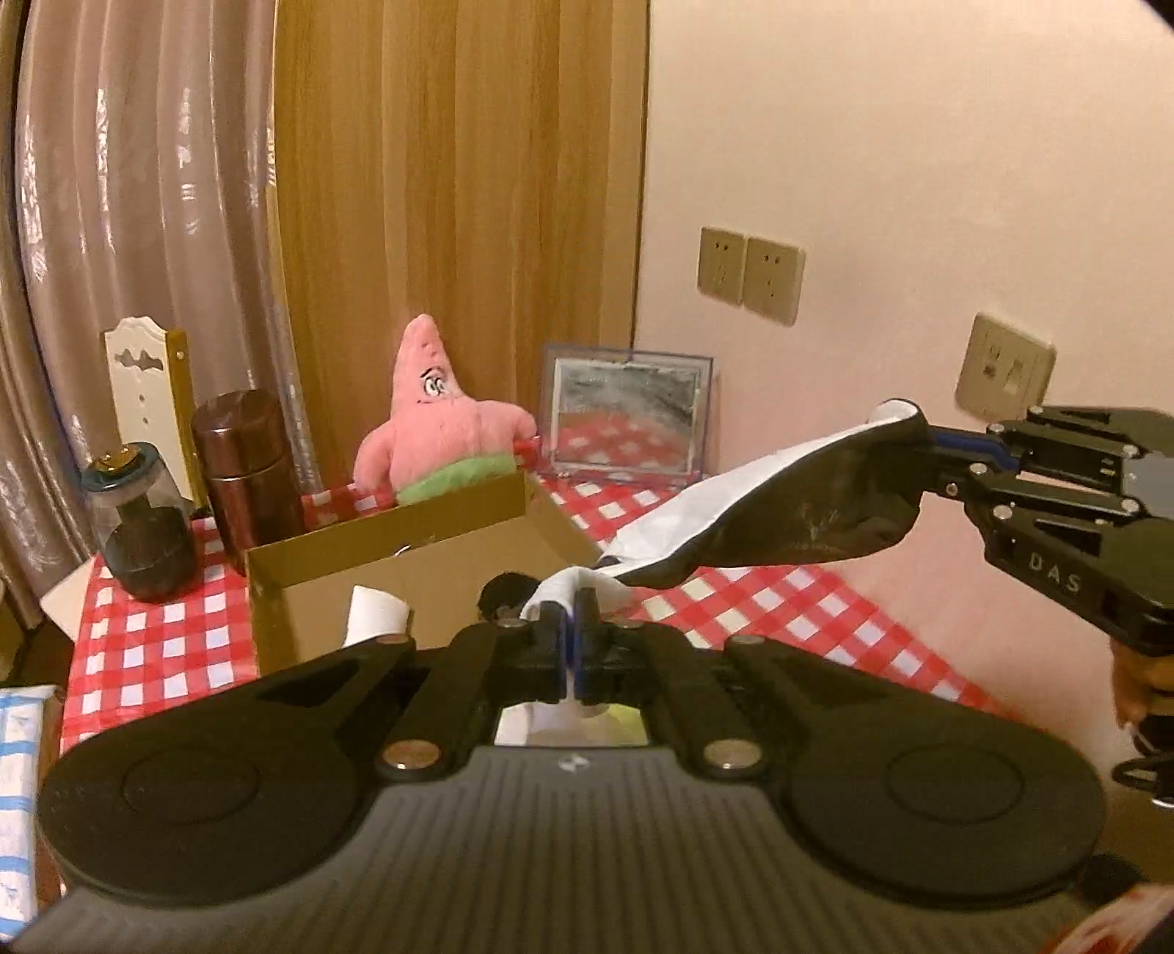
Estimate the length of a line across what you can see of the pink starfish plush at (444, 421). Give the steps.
Physical size ≈ 15.9 cm
Opposite edges: (392, 401), (513, 448)
Size in the image = √((513 - 392)² + (448 - 401)²) = 130 px
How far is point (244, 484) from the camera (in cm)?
49.5
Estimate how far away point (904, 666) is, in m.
0.446
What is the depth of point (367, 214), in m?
0.567
